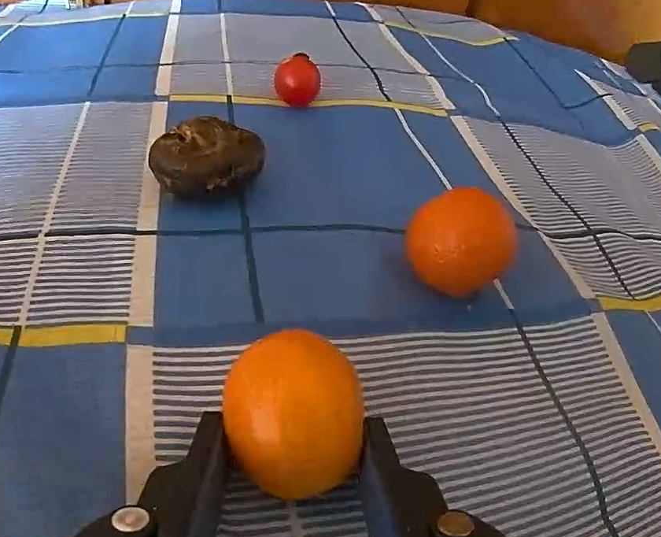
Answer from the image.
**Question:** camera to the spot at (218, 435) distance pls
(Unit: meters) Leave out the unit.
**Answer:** 0.106

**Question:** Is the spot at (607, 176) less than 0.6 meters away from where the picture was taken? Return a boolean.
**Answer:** true

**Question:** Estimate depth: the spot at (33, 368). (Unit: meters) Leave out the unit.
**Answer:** 0.120

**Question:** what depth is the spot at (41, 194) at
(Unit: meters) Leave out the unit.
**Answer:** 0.173

